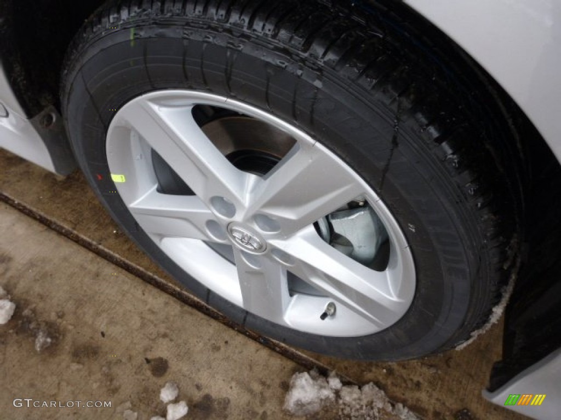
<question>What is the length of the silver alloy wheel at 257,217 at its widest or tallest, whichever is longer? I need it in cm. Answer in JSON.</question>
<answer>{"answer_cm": 45.9}</answer>
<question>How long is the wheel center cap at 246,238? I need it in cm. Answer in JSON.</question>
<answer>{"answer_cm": 5.9}</answer>
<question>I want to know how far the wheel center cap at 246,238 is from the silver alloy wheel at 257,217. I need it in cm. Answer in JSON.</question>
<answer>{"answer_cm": 4.7}</answer>
